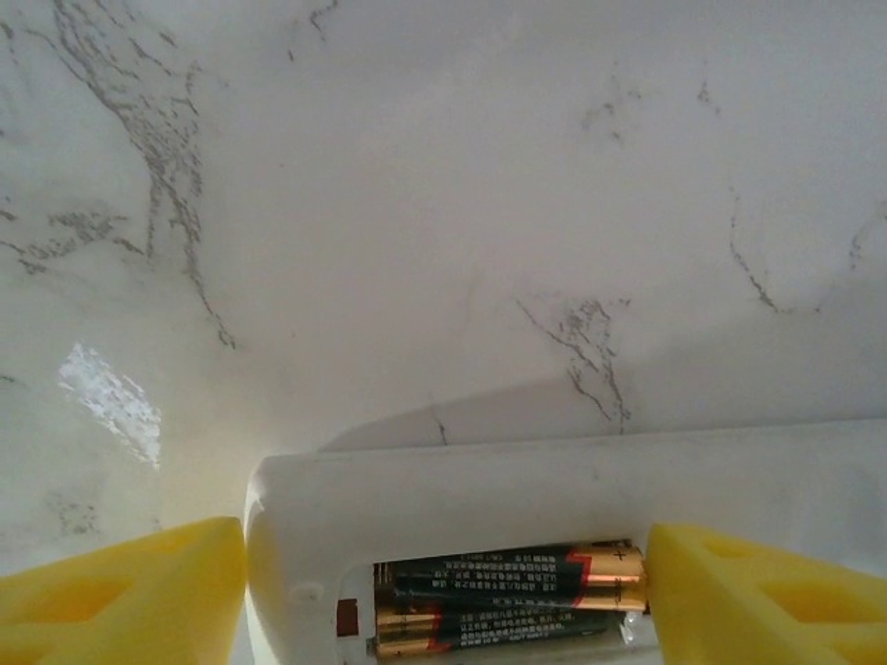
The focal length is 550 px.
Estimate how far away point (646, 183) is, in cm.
10.5
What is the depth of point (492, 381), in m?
0.108
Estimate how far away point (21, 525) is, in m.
0.100
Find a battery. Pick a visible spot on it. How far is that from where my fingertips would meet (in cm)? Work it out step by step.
Where the fingertips would meet: at (446, 547), depth: about 9.3 cm
Battery: at (417, 629), depth: about 9.1 cm
Ahead = object depth - fingertip depth = 9.1 - 9.3 = -0.2 cm
Right of the fingertips: about -0.5 cm
Down from the fingertips: about 1.3 cm
Distance = sqrt(ahead^2 + right^2 + down^2) = sqrt((-0.2)^2 + (-0.5)^2 + 1.3^2) = 1.4 cm
